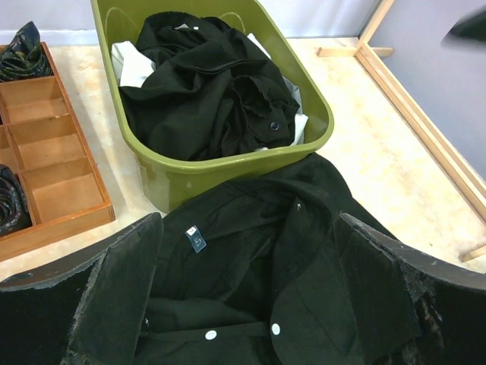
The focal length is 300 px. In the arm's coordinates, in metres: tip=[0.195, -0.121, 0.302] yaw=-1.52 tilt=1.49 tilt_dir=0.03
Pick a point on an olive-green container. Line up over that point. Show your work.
Olive-green container: at (171, 180)
Going straight down, the gripper lands at: (202, 308)
Error right in the picture: about -0.053 m
Error up in the picture: about 0.127 m
Picture right, in the arm's axes = (cos(yaw), sin(yaw)) = (cos(-1.52), sin(-1.52)) = (0.051, -0.999)
Picture up, in the arm's axes = (-sin(yaw), cos(yaw)) = (0.999, 0.051)
Move = error right * picture right + error up * picture up = -0.053 * (0.051, -0.999) + 0.127 * (0.999, 0.051) = (0.124, 0.059) m
Target = tip + move = (0.195, -0.121) + (0.124, 0.059) = (0.319, -0.062) m
Length of the move = sqrt(0.124^2 + 0.059^2) = 0.137 m
Lined up before moving (within 0.02 m)? 0.137 >= 0.02, so no
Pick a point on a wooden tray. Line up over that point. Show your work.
Wooden tray: at (44, 148)
Going straight down, the gripper lands at: (202, 308)
Error right in the picture: about -0.258 m
Error up in the picture: about 0.231 m
Picture right, in the arm's axes = (cos(yaw), sin(yaw)) = (cos(-1.52), sin(-1.52)) = (0.051, -0.999)
Picture up, in the arm's axes = (-sin(yaw), cos(yaw)) = (0.999, 0.051)
Move = error right * picture right + error up * picture up = -0.258 * (0.051, -0.999) + 0.231 * (0.999, 0.051) = (0.218, 0.270) m
Target = tip + move = (0.195, -0.121) + (0.218, 0.270) = (0.413, 0.149) m
Length of the move = sqrt(0.218^2 + 0.270^2) = 0.347 m
Lined up before moving (within 0.02 m)? 0.347 >= 0.02, so no
